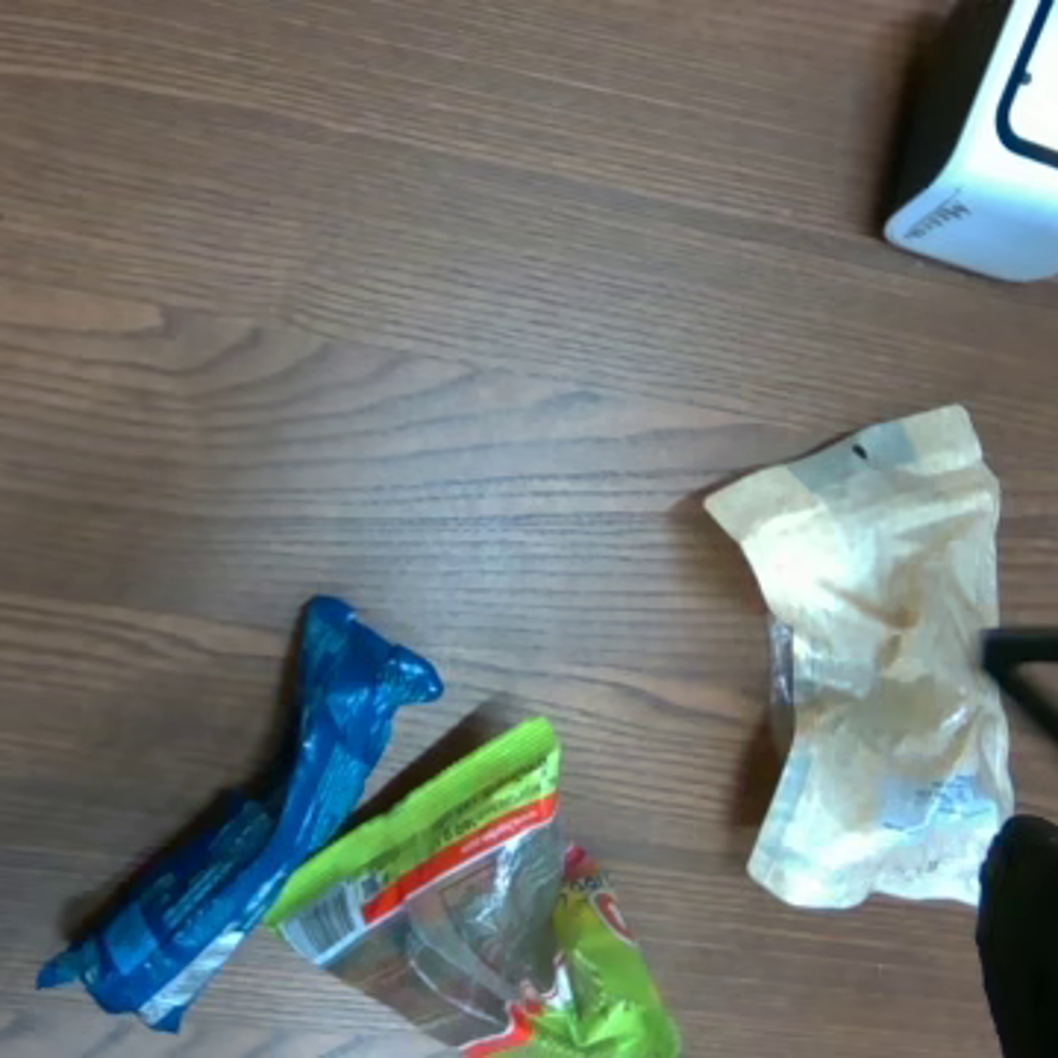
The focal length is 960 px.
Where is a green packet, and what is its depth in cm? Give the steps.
Position in the image: (448, 909)
Edge pixels: (360, 988), (607, 886)
Size in the image = √((607 − 360)² + (988 − 886)²) = 267 px
Actual size ≈ 10.5 cm
Depth = focal length × actual size ÷ size in the image = 960 × 10.5 ÷ 267 = 37.8 cm
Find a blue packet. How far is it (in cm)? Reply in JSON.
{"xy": [154, 950], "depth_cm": 34.3}
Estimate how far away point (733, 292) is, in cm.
43.2
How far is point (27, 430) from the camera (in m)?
0.378
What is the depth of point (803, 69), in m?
0.442
